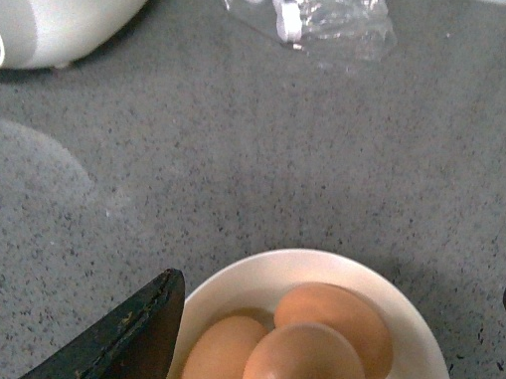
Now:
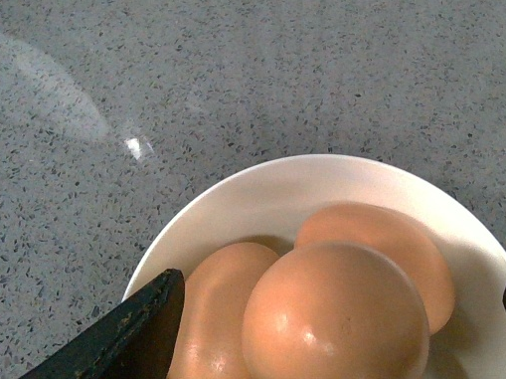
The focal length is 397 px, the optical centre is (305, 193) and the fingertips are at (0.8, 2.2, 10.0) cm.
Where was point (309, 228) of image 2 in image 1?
[285, 306]
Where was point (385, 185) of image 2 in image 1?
[344, 272]
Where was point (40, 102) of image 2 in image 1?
[58, 191]
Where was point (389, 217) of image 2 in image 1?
[346, 296]
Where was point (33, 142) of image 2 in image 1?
[54, 226]
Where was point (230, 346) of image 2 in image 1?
out of view
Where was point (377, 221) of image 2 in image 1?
[336, 300]
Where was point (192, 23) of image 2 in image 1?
[187, 122]
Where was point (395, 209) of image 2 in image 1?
[351, 288]
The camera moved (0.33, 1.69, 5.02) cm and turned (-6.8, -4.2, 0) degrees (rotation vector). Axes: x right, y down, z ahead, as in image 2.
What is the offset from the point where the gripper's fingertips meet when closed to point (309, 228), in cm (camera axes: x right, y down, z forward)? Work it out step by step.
Match in image 1: (285, 306)
Lens distortion: small
With the camera's turn undone = (285, 306) rotated by (6.8, 4.2, 0) degrees = (314, 256)
Shift in y = 256 - 228 = 28 px
Pixels from centre = 256 - 193 = 63 px
Depth = (focal length * move down - pixels from centre * move ahead) / shift = (397 * 1.69 - 63 * 5.02) / 28 = (670.93 - 316.26) / 28 = 354.67 / 28 = 12.7 cm
Right of the camera = (x - centre x) * depth / focal length = (309 - 305) * 12.7 / 397 = 0.1 cm
Down from the camera = (y - centre y) * depth / focal length = (228 - 193) * 12.7 / 397 = 1.1 cm
Offset = (right, down, depth) - fingertips = (0.1, 1.1, 12.7) - (0.8, 2.2, 10.0) = (-0.7, -1.1, 2.7) cm
Would the fingertips close on that exact spot? no
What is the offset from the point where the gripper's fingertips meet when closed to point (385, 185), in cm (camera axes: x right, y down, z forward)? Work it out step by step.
Match in image 1: (344, 272)
Lens distortion: small
With the camera's turn undone = (344, 272) rotated by (6.8, 4.2, 0) degrees = (373, 224)
Shift in y = 224 - 185 = 39 px
Pixels from centre = 224 - 193 = 31 px
Depth = (focal length * move down - pixels from centre * move ahead) / shift = (397 * 1.69 - 31 * 5.02) / 39 = (670.93 - 155.62) / 39 = 515.31 / 39 = 13.2 cm
Right of the camera = (x - centre x) * depth / focal length = (385 - 305) * 13.2 / 397 = 2.7 cm
Down from the camera = (y - centre y) * depth / focal length = (185 - 193) * 13.2 / 397 = -0.3 cm
Offset = (right, down, depth) - fingertips = (2.7, -0.3, 13.2) - (0.8, 2.2, 10.0) = (1.9, -2.5, 3.2) cm
Would the fingertips close on that exact spot? no
